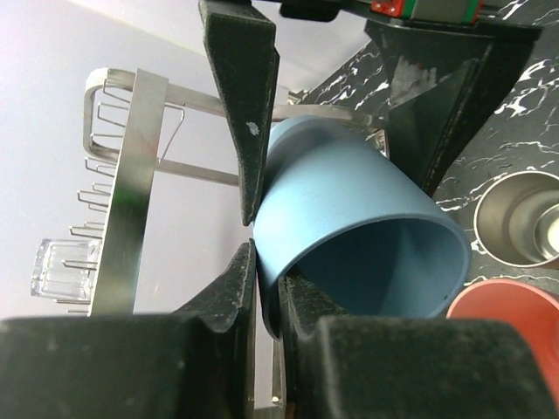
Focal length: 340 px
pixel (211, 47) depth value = 10.2 centimetres
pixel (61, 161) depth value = 62.6 centimetres
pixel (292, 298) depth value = 8.8 centimetres
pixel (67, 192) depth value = 62.1 centimetres
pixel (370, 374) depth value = 3.0 centimetres
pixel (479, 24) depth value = 11.2 centimetres
